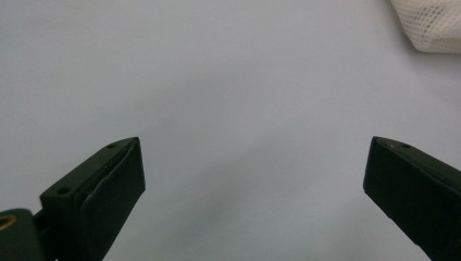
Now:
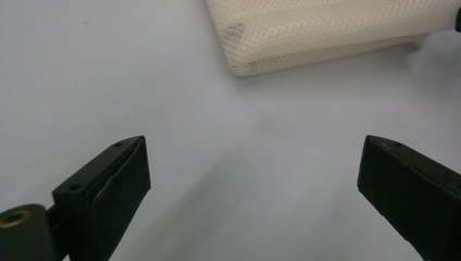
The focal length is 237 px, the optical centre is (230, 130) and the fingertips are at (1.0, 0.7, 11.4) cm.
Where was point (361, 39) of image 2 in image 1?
out of view
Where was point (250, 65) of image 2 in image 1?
[437, 42]
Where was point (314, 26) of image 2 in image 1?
out of view
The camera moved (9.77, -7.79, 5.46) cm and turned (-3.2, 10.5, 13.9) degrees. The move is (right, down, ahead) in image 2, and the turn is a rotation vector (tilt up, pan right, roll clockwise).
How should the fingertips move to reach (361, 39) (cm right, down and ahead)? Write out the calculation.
In image 1: out of view, so can't triangulate
Depth ≈ 17.6 cm
Right of the camera = (x - centre x) · depth / focal length = (361 - 230) · 17.6 / 237 = 9.7 cm
Down from the camera = (y - centre y) · depth / focal length = (39 - 130) · 17.6 / 237 = -6.8 cm
From the fingertips = (right, down, depth) - fingertips = (9.7, -6.8, 17.6) - (1.0, 0.7, 11.4) = (8.7, -7.5, 6.2) cm
If I closed now, would that point be between the fingertips? no
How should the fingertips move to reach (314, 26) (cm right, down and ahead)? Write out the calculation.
In image 1: out of view, so can't triangulate
Depth ≈ 16.3 cm
Right of the camera = (x - centre x) · depth / focal length = (314 - 230) · 16.3 / 237 = 5.8 cm
Down from the camera = (y - centre y) · depth / focal length = (26 - 130) · 16.3 / 237 = -7.2 cm
From the fingertips = (right, down, depth) - fingertips = (5.8, -7.2, 16.3) - (1.0, 0.7, 11.4) = (4.8, -7.9, 4.9) cm
If I closed now, would that point be between the fingertips? no
